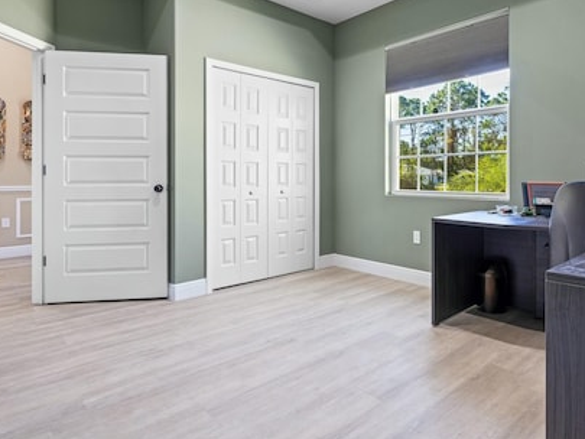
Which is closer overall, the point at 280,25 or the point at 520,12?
the point at 520,12

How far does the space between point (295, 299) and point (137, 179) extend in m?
1.72

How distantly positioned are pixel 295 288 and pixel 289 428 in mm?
2214

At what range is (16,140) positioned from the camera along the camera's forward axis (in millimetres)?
6064

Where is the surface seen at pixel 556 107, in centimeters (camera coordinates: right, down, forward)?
(198, -84, 275)

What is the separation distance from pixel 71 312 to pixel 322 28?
3.71 metres

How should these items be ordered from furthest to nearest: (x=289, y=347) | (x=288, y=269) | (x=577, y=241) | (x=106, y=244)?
(x=288, y=269) > (x=106, y=244) > (x=289, y=347) > (x=577, y=241)

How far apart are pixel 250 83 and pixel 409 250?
7.60 ft

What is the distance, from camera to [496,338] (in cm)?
257

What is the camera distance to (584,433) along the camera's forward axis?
101 cm

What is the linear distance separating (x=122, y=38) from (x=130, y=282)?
7.67 feet

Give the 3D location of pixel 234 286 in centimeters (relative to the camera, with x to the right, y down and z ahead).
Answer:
(-52, 63, 418)

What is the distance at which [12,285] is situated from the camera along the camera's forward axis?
4551mm

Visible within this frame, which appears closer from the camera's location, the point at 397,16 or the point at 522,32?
the point at 522,32

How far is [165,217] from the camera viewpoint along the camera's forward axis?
12.7ft

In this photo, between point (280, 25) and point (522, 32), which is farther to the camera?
point (280, 25)

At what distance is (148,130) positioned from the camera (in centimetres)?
378

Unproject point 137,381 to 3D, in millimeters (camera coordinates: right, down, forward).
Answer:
(-765, 823, 2349)

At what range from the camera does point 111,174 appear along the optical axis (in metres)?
3.80

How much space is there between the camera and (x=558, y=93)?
8.96 ft

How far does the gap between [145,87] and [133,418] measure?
270 centimetres

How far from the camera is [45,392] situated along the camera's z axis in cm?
231

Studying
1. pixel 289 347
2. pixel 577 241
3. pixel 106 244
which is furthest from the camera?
pixel 106 244
